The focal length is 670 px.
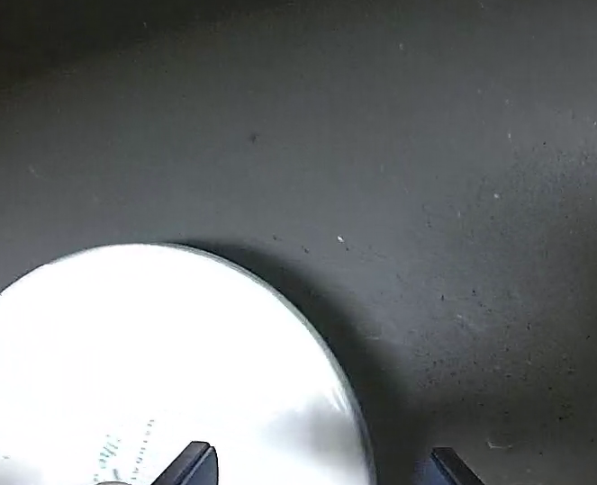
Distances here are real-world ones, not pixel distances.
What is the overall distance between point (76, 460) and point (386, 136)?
16.4 cm

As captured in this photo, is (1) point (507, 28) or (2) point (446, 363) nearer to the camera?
(2) point (446, 363)

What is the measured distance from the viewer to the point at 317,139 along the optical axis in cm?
25.2

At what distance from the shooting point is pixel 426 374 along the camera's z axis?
20.9 centimetres

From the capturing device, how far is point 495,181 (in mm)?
229

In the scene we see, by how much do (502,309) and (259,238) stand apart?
9.0 cm

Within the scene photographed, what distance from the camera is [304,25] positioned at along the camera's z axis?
27.5 centimetres

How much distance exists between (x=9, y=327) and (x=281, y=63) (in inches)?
5.92

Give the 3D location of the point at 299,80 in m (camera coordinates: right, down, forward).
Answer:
(0.000, -0.066, 0.264)

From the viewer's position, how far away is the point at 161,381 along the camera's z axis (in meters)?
0.22

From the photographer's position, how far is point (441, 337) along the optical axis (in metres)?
0.21

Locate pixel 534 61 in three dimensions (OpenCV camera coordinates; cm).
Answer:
(9.3, -7.3, 24.4)

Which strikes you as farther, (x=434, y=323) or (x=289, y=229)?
(x=289, y=229)

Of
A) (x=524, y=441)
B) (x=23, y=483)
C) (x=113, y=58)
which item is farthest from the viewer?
(x=113, y=58)

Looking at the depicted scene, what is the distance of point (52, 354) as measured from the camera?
8.62 inches

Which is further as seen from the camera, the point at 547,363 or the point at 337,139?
the point at 337,139

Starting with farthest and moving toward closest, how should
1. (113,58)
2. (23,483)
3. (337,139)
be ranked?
(113,58)
(337,139)
(23,483)

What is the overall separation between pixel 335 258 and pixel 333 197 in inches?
0.95

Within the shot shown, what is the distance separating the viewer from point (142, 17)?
0.986 feet

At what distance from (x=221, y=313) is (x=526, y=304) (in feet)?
0.33

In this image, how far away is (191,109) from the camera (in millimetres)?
271

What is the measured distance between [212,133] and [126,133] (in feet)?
0.13

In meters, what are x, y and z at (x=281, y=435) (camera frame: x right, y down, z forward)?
(-0.005, 0.059, 0.198)
